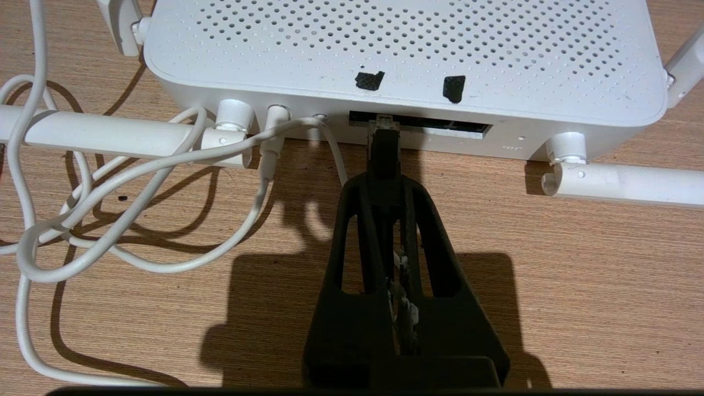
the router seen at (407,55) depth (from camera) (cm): 12.9
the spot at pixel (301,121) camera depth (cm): 13.4
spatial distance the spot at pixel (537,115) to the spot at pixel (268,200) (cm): 10.6
